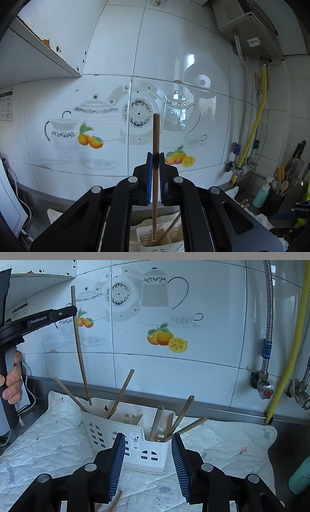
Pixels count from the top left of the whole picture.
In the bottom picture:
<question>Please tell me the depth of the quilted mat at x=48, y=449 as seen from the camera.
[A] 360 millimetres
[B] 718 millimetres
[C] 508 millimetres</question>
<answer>[A] 360 millimetres</answer>
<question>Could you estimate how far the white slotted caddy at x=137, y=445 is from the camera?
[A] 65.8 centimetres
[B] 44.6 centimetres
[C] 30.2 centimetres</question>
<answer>[C] 30.2 centimetres</answer>
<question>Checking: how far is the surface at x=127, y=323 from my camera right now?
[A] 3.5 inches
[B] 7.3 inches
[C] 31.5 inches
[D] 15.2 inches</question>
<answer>[D] 15.2 inches</answer>
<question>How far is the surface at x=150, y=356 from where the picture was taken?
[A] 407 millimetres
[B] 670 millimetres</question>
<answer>[A] 407 millimetres</answer>
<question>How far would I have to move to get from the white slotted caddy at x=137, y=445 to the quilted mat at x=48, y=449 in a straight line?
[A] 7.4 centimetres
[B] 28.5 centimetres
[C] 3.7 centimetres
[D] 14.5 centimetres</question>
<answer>[B] 28.5 centimetres</answer>
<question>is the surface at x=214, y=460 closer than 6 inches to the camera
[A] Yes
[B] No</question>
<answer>[B] No</answer>
